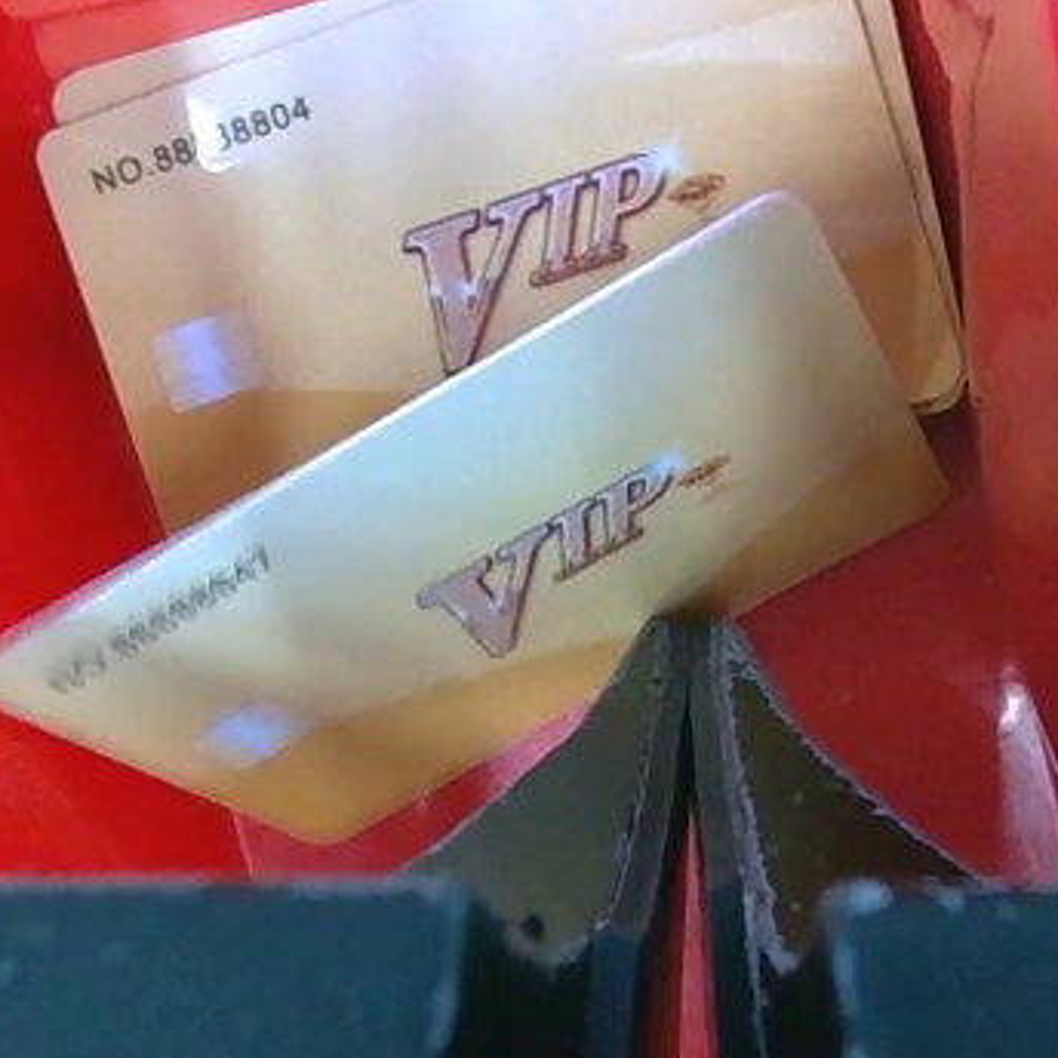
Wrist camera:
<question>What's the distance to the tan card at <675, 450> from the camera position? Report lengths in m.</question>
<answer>About 0.13 m.</answer>
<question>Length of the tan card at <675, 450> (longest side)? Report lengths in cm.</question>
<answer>Estimated 8 cm.</answer>
